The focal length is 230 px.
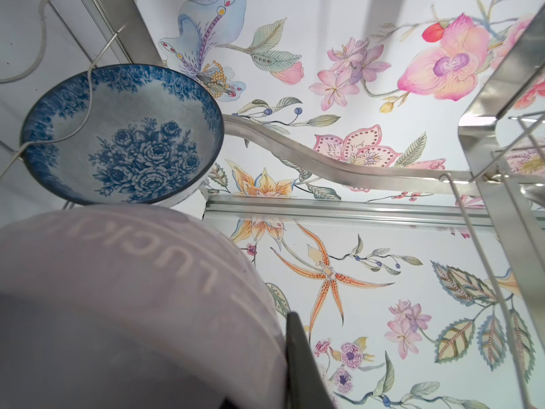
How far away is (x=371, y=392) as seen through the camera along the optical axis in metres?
0.397

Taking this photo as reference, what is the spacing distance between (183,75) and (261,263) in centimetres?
39.6

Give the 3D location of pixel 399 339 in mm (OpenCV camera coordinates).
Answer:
(232, 231, 427)

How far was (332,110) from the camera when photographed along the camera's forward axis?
13.38 inches

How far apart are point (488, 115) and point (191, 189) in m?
0.244

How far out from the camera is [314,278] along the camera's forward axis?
0.486 metres

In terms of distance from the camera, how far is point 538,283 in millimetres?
129

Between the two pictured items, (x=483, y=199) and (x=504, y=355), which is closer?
(x=483, y=199)

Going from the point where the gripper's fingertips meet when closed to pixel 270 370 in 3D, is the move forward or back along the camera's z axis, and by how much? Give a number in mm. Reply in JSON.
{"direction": "back", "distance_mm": 39}

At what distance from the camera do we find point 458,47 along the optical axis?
25.1cm

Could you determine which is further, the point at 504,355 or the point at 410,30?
the point at 504,355

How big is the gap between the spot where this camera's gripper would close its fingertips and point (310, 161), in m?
0.140

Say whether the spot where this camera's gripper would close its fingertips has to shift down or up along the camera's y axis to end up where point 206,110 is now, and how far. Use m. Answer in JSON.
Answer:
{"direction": "up", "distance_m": 0.117}

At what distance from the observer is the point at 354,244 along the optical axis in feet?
1.680

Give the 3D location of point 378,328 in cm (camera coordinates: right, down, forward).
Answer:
(19.9, 21.7, 43.7)

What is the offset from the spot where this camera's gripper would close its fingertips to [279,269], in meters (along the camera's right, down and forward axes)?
(0.016, 0.083, 0.403)

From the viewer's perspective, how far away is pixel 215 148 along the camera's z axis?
0.160 metres

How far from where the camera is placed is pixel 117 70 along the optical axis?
6.73 inches

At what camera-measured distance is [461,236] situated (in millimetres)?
502

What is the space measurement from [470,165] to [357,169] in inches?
3.46

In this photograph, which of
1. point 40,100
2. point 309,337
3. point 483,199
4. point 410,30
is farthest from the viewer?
point 309,337

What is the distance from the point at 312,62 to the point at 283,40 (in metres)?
0.044

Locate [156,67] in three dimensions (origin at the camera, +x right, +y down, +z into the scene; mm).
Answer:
(-92, -102, 178)

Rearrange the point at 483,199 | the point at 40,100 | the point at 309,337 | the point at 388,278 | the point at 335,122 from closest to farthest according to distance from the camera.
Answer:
the point at 40,100, the point at 483,199, the point at 335,122, the point at 309,337, the point at 388,278

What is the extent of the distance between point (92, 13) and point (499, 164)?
1.090 ft

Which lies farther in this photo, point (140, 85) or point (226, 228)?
point (226, 228)

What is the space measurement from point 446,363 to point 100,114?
589 mm
